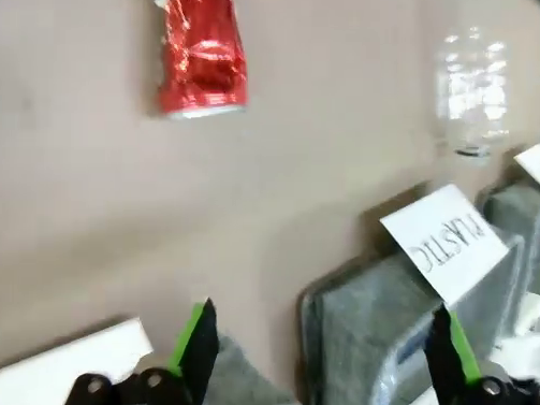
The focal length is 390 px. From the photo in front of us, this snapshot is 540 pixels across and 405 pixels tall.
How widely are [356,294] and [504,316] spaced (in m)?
0.28

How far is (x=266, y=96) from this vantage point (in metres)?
0.27

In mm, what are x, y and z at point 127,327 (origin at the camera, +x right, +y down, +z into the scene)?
(-92, 78, 229)

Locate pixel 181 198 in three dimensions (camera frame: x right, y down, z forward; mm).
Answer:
(-58, -3, 252)

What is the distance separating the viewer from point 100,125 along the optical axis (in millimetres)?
211

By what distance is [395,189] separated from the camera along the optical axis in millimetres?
388

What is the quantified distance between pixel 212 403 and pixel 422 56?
0.38 meters

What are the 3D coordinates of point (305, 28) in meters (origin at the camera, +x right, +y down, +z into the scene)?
(0.026, -0.135, 0.281)

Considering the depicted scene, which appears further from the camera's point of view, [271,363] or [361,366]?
[271,363]

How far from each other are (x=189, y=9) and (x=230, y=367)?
23.5cm

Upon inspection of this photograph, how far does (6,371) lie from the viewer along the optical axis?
18.7 centimetres

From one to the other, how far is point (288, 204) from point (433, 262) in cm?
14.2

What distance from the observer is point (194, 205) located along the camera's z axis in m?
0.26

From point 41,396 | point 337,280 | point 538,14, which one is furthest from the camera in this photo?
point 538,14

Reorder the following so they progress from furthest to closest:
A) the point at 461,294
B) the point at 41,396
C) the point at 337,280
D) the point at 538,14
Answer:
the point at 538,14
the point at 337,280
the point at 461,294
the point at 41,396

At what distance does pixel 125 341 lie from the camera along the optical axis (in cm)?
22.2

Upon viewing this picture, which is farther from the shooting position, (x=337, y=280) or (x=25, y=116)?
(x=337, y=280)

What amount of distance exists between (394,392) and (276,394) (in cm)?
30.3

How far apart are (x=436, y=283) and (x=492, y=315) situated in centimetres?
23.5

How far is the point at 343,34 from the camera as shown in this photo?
0.30m

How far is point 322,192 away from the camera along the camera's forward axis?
0.33 metres

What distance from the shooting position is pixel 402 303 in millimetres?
307

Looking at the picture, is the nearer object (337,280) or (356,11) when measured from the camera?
(356,11)
